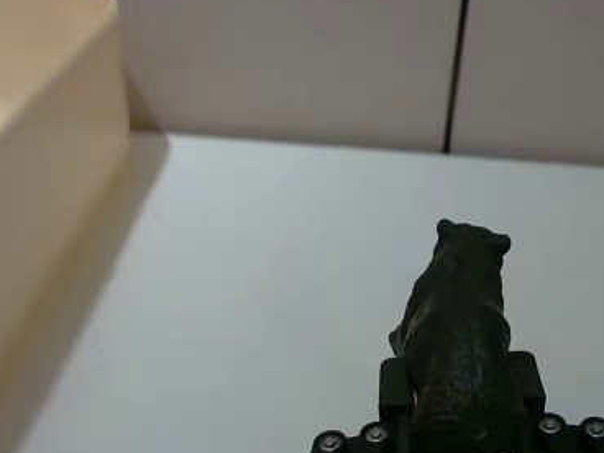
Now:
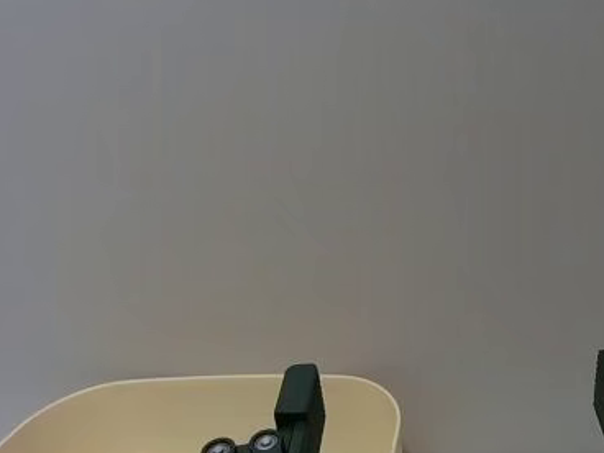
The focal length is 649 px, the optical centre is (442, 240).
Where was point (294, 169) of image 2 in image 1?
out of view
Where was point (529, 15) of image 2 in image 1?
out of view
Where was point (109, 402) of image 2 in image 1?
out of view
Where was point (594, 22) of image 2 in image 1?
out of view
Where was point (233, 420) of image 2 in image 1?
out of view
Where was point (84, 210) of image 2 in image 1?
out of view
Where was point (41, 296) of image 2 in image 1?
out of view
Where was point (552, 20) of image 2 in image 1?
out of view
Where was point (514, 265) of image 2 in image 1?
out of view
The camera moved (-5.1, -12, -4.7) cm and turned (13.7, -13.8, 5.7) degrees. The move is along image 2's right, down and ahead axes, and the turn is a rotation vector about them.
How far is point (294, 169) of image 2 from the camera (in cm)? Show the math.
Match in image 1: out of view, so can't triangulate
Depth by eye ≈ 34.7 cm
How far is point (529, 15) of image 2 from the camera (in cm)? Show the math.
Match in image 1: out of view, so can't triangulate
Depth by eye ≈ 30.7 cm
